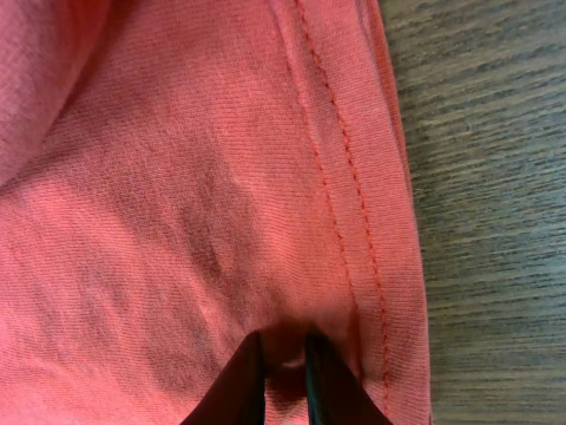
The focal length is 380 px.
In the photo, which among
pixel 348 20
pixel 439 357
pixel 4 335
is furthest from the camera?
pixel 4 335

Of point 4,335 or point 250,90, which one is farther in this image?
point 4,335

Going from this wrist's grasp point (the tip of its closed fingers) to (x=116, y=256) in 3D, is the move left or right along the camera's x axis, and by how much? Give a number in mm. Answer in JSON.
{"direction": "left", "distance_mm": 44}

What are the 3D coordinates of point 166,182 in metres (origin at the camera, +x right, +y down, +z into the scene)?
(-0.025, -0.007, 0.085)

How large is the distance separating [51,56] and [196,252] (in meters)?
0.048

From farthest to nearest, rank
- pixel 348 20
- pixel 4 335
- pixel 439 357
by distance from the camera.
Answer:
pixel 4 335 > pixel 439 357 > pixel 348 20

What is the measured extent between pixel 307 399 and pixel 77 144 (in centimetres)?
8.2

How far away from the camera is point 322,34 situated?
0.068 meters

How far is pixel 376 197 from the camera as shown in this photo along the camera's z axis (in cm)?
7.6

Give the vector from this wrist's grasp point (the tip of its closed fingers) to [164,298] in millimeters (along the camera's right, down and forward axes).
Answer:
(-32, -13, 2)

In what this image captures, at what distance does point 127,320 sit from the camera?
10.3cm

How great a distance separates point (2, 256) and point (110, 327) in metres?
0.035

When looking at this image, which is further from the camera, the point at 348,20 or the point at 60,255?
the point at 60,255

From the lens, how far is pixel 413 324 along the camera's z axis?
84 millimetres

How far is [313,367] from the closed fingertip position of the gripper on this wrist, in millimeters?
20

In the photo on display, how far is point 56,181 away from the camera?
0.300ft

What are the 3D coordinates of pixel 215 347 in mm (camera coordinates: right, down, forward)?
(-18, 35, 100)

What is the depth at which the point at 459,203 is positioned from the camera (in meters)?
0.075

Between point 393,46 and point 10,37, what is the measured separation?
0.219 feet

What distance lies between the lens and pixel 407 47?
6.7 centimetres

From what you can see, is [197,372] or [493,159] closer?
[493,159]

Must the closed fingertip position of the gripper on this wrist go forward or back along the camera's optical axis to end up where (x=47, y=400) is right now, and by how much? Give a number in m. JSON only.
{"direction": "forward", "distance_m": 0.033}

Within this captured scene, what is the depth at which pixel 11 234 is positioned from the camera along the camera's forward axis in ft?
0.334

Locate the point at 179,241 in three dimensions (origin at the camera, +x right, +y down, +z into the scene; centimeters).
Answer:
(-2.4, 0.7, 9.0)

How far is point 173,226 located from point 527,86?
0.076 m

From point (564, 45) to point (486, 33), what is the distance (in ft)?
0.041

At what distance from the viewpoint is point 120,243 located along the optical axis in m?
0.094
